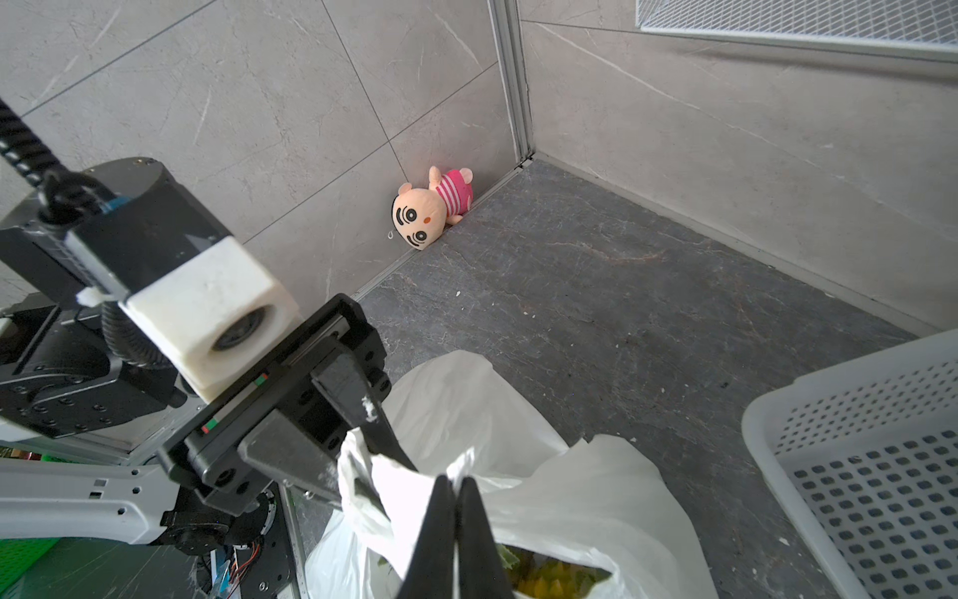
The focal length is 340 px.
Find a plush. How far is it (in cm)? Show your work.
Position in the image: (430, 208)
Opposite edges: (397, 229), (471, 171)
Span in the image = √((471 - 397)² + (229 - 171)²) = 94 px
True span ≈ 18.7 cm
Depth = focal length · true span / span in the image = 340 · 18.7 / 94 = 67.6 cm
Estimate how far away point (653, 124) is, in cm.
49.3
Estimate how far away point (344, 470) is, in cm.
13.9
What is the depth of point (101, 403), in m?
0.189
